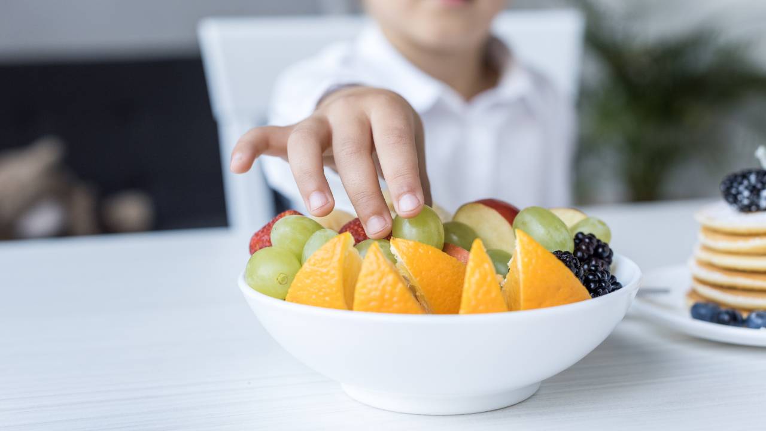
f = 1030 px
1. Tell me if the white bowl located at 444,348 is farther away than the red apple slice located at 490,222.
no
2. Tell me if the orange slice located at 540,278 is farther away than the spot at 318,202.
no
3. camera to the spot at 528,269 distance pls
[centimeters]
About 45.9 cm.
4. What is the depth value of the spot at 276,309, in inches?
Depth: 18.6 in.
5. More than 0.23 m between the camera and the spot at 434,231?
yes
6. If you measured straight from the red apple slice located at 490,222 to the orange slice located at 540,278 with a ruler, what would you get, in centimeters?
Around 11.1 cm, point to point.
